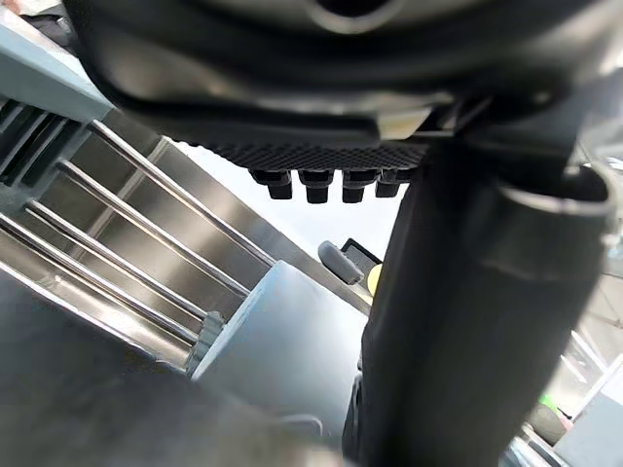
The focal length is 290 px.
The surface at (296, 305) — depth? Give it in cm.
13.4 cm

Is the surface at (568, 43) less than 9 cm from the camera?
yep

I want the one farther from the camera, the surface at (106, 73) or the surface at (196, 158).
the surface at (196, 158)

The surface at (426, 169) closer than 3 cm to the lens?
nope

Tell me which of the surface at (398, 356) and the surface at (37, 64) sits nearer to the lens.
the surface at (398, 356)

Please compute the straight-line distance between the surface at (296, 305) and the surface at (426, 169). Give it in cm.
9.4 cm

